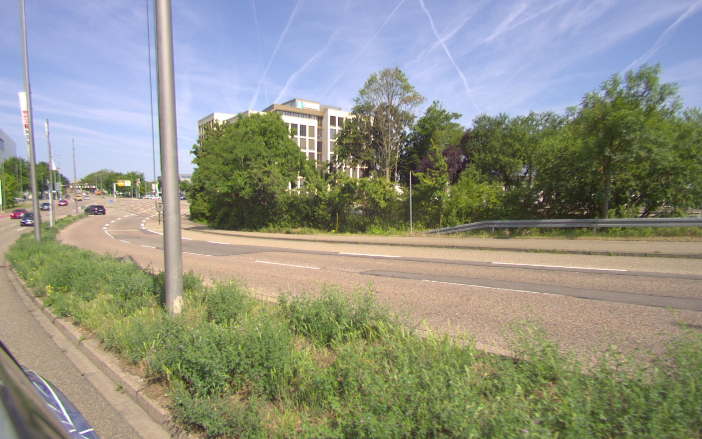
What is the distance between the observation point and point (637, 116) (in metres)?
12.5

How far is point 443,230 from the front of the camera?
2309 cm

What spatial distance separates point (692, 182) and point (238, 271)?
18.7m

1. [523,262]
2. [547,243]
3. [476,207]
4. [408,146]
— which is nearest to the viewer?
[523,262]

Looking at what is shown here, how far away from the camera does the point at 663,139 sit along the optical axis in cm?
1234

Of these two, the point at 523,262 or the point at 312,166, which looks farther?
the point at 312,166

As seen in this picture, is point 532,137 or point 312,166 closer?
point 532,137

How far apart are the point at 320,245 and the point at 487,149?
17399mm

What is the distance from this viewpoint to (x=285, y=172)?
132 feet

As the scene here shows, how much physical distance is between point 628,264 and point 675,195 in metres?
10.3

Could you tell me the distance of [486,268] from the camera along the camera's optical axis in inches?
351

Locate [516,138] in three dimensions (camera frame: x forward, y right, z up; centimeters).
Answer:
(2852, 1337, 604)

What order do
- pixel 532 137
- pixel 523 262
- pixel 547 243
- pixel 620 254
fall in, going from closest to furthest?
1. pixel 523 262
2. pixel 620 254
3. pixel 547 243
4. pixel 532 137

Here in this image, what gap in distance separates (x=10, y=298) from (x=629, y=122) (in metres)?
17.9

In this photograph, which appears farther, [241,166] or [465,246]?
[241,166]

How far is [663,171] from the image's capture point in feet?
58.2

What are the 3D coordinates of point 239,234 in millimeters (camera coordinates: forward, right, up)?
(31715, -9219, -1370)

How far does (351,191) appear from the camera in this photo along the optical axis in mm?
23902

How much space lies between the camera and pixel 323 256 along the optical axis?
43.1ft

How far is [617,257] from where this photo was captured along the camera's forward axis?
10.6 meters

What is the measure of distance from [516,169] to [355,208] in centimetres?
1271

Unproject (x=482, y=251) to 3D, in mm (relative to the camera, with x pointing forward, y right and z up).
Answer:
(13365, 4996, -1188)

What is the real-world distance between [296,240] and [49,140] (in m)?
35.6
